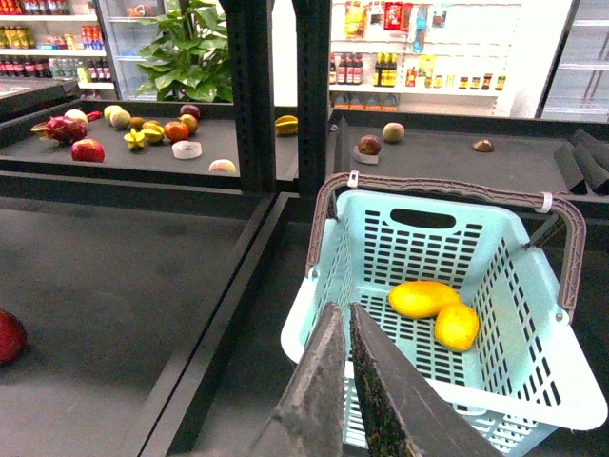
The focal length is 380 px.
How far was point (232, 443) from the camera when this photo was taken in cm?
47.0

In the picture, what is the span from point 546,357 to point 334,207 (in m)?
0.301

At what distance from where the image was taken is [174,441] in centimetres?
42.9

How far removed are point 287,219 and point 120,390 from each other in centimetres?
51.7

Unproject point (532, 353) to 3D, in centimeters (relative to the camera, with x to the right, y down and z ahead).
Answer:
(25.8, 13.6, 42.6)

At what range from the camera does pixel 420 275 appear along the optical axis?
68.4cm

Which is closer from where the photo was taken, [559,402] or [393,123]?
[559,402]

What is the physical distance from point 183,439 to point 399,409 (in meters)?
0.468

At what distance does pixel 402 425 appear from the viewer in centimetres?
6.0

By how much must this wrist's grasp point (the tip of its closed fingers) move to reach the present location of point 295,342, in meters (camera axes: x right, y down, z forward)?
(-0.018, 0.086, 0.273)

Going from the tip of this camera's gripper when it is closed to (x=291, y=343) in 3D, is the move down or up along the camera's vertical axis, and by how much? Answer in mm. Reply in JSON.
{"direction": "down", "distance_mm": 87}

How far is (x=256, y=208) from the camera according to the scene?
93.5 centimetres

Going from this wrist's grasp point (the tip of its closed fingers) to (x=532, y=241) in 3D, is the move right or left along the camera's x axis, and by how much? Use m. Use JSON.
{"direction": "right", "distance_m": 0.290}

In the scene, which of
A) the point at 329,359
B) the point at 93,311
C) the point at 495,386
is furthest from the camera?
the point at 93,311

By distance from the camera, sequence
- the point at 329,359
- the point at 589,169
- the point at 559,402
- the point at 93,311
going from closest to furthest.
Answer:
the point at 329,359
the point at 559,402
the point at 93,311
the point at 589,169

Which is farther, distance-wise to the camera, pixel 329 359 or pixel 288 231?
pixel 288 231

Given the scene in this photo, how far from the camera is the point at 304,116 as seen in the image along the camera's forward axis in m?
0.845

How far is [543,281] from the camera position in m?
0.439

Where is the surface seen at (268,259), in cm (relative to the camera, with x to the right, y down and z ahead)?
(-7.2, 5.3, 77.2)

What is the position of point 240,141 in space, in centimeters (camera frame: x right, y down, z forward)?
(-14.9, -21.4, 88.5)

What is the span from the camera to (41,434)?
485 millimetres

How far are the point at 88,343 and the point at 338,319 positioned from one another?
65.8cm

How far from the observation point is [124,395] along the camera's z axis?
20.92 inches

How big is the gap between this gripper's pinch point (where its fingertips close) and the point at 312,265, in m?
0.354

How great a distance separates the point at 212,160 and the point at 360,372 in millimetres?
1294

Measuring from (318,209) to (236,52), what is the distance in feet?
1.630

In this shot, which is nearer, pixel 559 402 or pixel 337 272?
pixel 559 402
